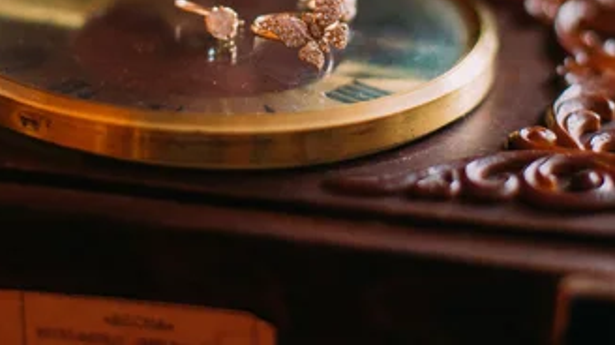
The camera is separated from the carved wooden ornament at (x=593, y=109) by 13 inches.
